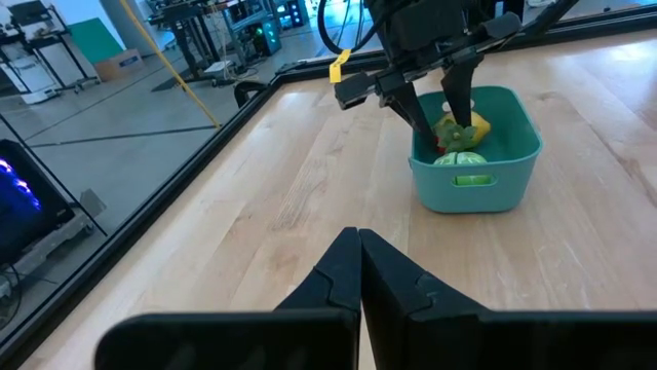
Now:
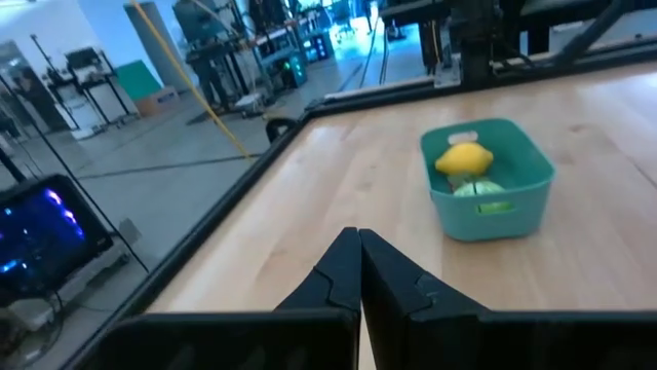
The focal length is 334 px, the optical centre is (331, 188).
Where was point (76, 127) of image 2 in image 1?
[26, 91]
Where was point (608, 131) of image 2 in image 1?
[573, 100]
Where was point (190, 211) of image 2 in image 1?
[157, 181]
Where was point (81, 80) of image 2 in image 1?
[29, 38]
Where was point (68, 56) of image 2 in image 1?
[12, 9]
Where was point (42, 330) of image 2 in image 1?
[1, 304]
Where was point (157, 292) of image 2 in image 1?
[116, 257]
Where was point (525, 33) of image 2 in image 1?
[500, 3]
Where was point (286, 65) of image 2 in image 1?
[259, 30]
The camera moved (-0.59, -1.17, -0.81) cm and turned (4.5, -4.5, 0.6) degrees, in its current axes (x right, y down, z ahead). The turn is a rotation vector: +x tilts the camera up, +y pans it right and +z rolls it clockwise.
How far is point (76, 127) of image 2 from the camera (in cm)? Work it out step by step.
Match in image 1: (26, 91)
Lens distortion: small
With the camera's turn undone = (26, 91) rotated by (-4.5, 4.5, -0.6) degrees = (75, 127)
Disparity in x = 75 - 76 = -1 px, too small to triangulate
Depth by eye ≈ 500.4 cm
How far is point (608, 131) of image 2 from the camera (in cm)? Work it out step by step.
Match in image 1: (573, 100)
Lens distortion: small
With the camera's turn undone = (573, 100) rotated by (-4.5, 4.5, -0.6) degrees = (610, 120)
Disparity in y = 120 - 131 = -11 px
Pixels from centre = 120 - 188 = -68 px
Depth = (focal length · move down - pixels from centre · move ahead) / disparity = (334 · (-1.17) - (-68) · (-0.81)) / (-11) = (-390.78 - 55.08) / (-11) = -445.86 / (-11) = 40.5 cm
